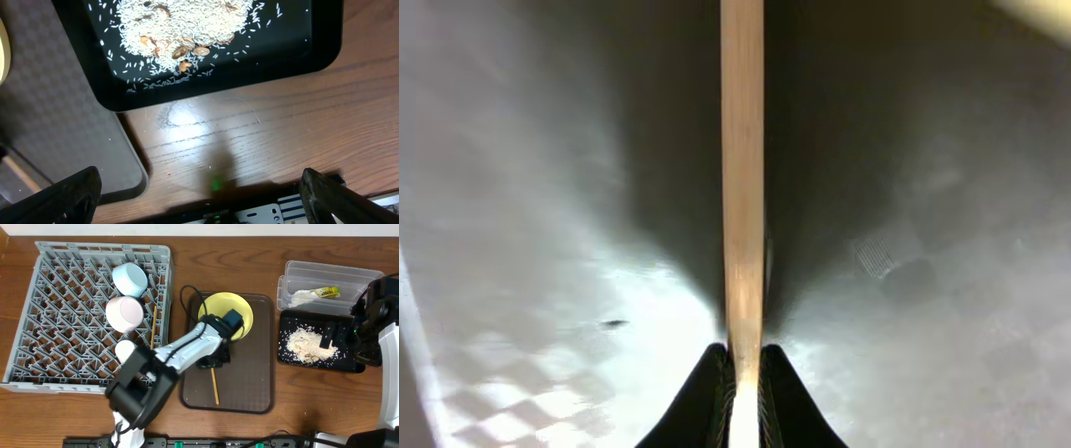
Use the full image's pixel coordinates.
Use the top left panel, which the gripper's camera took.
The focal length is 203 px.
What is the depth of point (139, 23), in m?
0.233
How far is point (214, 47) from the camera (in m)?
0.242
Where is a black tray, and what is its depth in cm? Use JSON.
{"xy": [312, 49], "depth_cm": 23.8}
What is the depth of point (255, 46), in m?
0.241
